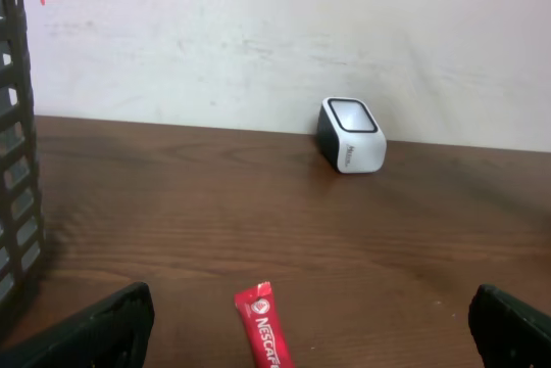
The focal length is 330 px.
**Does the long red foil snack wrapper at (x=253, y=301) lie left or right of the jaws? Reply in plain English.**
My answer: left.

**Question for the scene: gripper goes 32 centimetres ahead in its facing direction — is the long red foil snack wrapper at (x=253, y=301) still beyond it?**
Nope.

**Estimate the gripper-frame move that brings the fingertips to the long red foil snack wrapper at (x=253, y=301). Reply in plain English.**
The gripper should go 4.8 centimetres to the left, 14.4 centimetres down and 14.2 centimetres forward.

